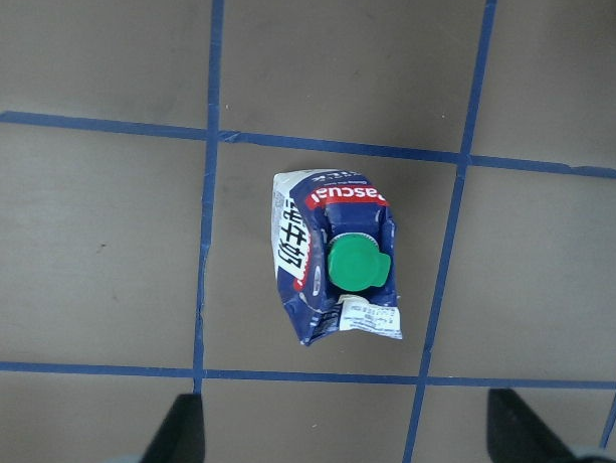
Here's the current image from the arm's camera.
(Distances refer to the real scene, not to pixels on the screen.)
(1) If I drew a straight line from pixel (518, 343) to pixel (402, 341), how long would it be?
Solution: That's roughly 13.0 centimetres.
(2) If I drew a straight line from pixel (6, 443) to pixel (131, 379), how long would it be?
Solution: That's roughly 14.8 centimetres.
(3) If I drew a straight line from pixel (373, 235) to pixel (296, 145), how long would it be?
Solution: That's roughly 18.4 centimetres.
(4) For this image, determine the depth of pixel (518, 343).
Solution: Roughly 50.4 centimetres from the viewpoint.
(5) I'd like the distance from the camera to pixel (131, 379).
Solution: About 47.2 centimetres from the camera.
